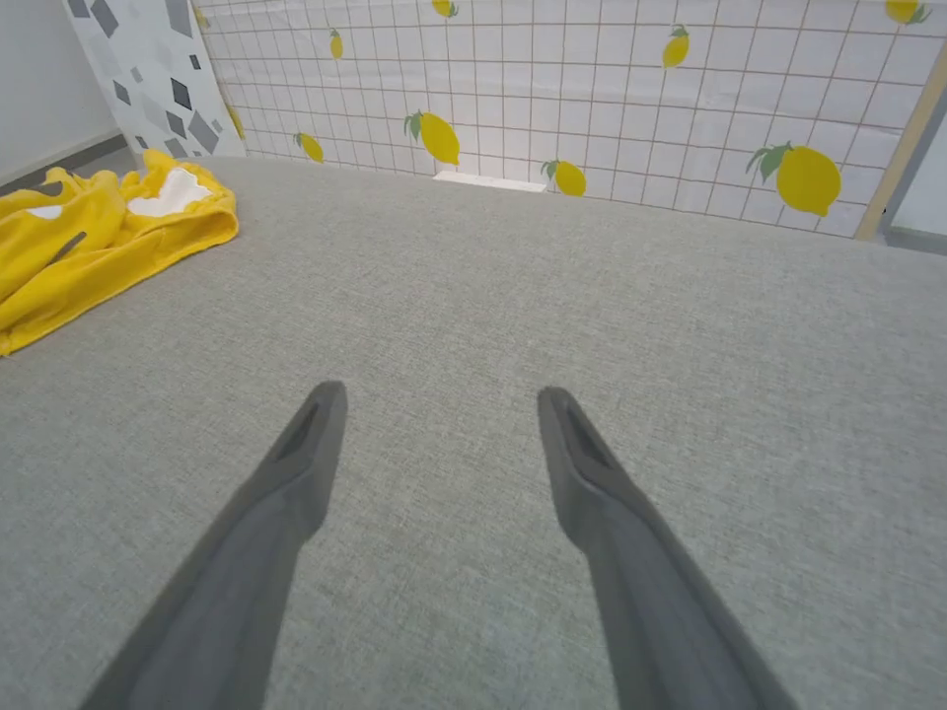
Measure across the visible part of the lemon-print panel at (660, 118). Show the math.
Real span ~ 117.3 cm
Opposite edges: (242, 118), (908, 118)
Span in pixels = 908 - 242 = 666 px
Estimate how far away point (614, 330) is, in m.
0.211
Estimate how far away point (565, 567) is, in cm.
13.9
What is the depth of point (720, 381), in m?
0.183
